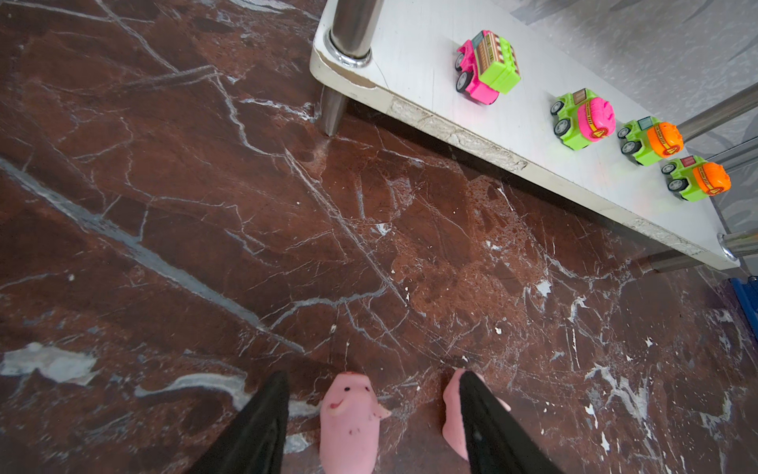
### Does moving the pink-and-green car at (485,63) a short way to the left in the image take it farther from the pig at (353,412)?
No

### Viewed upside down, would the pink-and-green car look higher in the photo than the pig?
No

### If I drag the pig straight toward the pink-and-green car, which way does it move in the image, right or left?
Right

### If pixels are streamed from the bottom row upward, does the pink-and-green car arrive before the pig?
No

